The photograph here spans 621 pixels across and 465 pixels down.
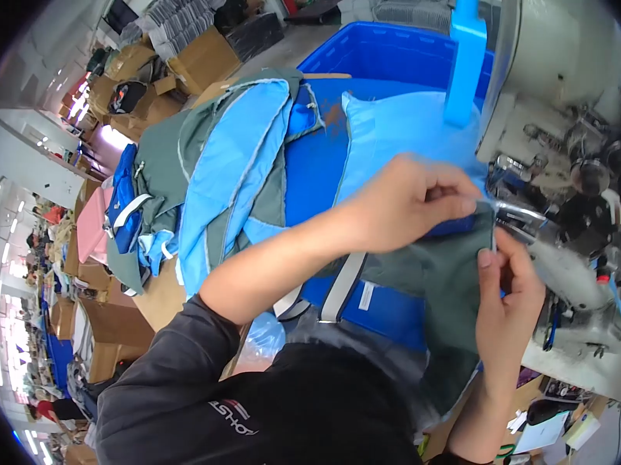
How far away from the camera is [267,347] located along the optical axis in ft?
3.116

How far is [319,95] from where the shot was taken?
56.9cm

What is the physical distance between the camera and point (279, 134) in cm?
48.9

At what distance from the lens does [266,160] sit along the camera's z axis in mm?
485

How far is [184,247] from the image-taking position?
1.576 ft

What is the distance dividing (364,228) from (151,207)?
0.494m

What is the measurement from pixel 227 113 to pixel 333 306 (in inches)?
18.41

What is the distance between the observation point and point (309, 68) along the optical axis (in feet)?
2.943

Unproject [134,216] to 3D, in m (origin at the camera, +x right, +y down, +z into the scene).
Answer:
(-0.426, -0.043, 0.462)

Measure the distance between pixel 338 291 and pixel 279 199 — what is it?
230mm

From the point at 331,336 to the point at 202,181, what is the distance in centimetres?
41.6

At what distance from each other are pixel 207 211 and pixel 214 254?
9.0 centimetres

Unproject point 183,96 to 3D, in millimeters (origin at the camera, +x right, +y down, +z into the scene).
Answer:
(-1391, -1477, 2001)

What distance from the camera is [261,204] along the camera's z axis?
489 mm

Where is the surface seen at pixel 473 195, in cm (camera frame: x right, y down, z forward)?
(13.9, -3.3, 16.9)

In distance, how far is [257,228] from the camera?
0.482m

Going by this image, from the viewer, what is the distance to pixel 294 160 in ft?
1.709
